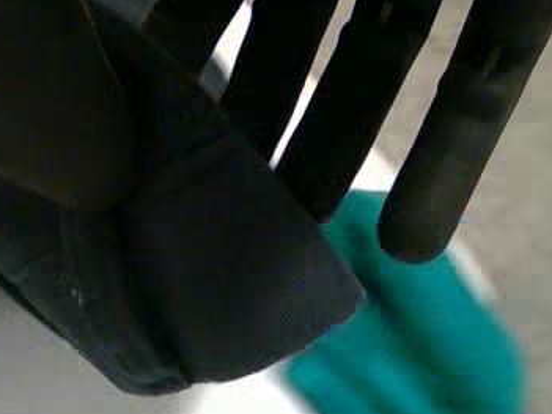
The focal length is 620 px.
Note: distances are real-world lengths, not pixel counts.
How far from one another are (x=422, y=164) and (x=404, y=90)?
537 mm

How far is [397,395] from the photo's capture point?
11.20 inches

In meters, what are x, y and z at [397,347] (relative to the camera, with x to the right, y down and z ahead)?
(0.056, 0.066, 0.291)

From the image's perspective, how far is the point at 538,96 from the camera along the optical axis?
0.615m

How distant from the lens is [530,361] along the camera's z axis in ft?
2.336

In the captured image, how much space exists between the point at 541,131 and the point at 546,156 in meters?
0.026

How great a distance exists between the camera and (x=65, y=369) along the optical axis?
204 millimetres

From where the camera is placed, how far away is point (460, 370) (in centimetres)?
27.9

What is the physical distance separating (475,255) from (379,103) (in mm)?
585

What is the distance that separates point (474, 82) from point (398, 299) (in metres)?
0.180

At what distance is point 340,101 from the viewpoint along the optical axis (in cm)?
13.7

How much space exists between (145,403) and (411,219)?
137 mm

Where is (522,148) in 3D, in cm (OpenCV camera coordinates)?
(24.2, -5.6, 63.6)

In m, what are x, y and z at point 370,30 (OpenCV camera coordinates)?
(0.020, -0.037, 0.136)

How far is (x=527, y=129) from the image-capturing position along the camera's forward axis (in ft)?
2.060

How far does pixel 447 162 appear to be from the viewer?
12.6 centimetres

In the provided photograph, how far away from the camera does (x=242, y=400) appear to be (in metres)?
0.260

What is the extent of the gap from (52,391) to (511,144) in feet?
1.804
